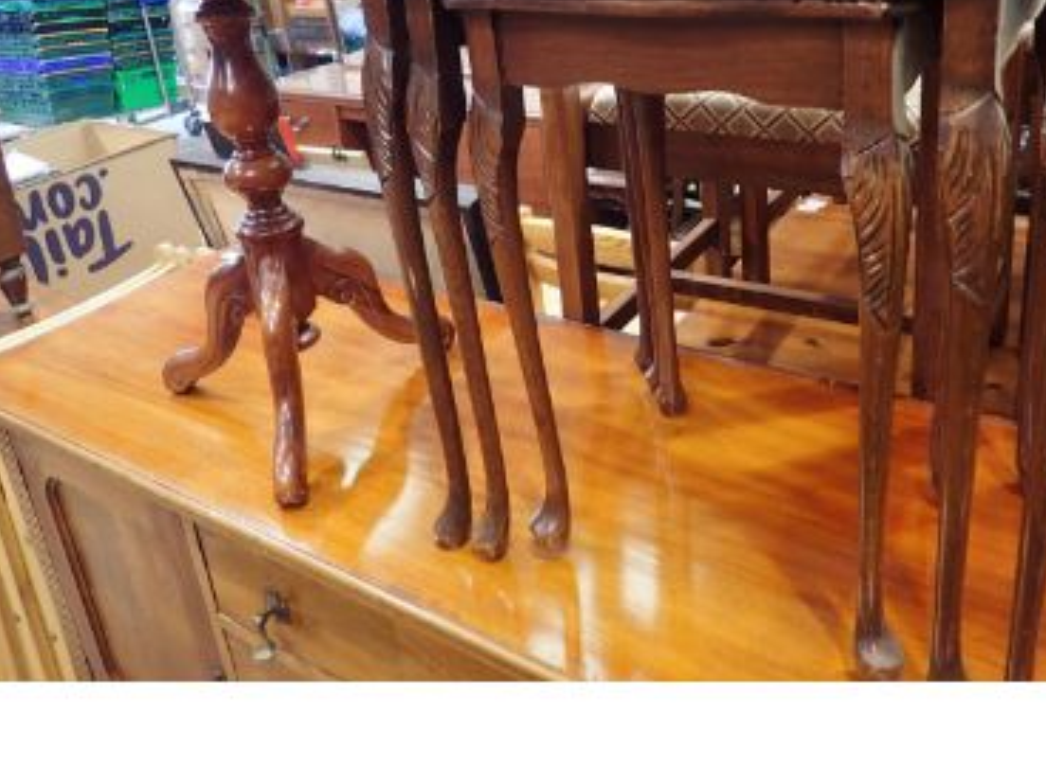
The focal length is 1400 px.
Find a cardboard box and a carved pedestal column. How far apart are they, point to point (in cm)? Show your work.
Cardboard box: pixel (98, 205), depth ≈ 228.5 cm
Carved pedestal column: pixel (265, 228), depth ≈ 130.3 cm
Offset in the image plane ≈ 48.9 cm
Depth offset = 228.5 - 130.3 = 98.2 cm
Distance = √(offset in the image plane² + depth offset²) = √(48.9² + 98.2²) = 109.7 cm
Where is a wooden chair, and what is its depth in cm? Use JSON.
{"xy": [714, 157], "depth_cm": 135.5}
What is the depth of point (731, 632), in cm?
100.2
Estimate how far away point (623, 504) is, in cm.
115.2
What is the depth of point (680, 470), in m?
1.19
